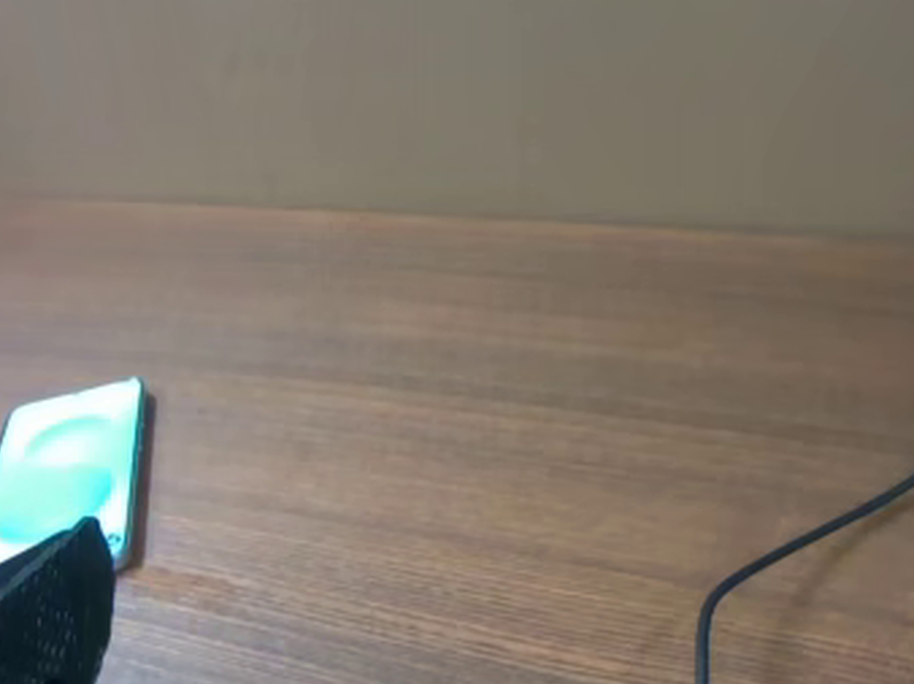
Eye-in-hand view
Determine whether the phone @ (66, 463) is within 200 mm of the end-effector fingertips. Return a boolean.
False
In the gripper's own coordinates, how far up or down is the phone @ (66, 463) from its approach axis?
190 mm down
